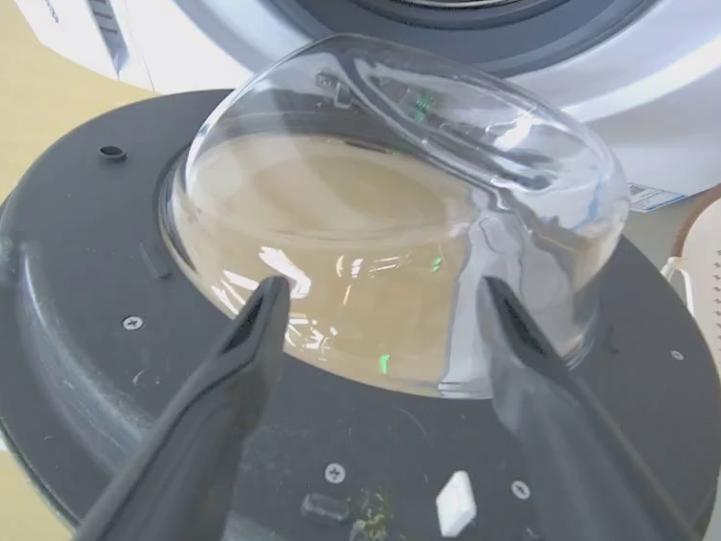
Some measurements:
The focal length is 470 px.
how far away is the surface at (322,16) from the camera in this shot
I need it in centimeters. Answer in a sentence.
The depth of the surface at (322,16) is 42.6 centimeters.
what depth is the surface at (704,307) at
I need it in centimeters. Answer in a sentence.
In this image, the depth of the surface at (704,307) is roughly 46.5 centimeters.
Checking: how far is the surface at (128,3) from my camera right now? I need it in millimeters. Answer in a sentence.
The surface at (128,3) lies at roughly 409 millimeters from the camera.
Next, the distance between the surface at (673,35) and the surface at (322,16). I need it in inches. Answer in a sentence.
As the crow flies, the surface at (673,35) to the surface at (322,16) is 11.8 inches.
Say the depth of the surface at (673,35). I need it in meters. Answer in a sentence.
Measured from the camera, the surface at (673,35) is 0.365 meters away.
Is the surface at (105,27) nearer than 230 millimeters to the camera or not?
no
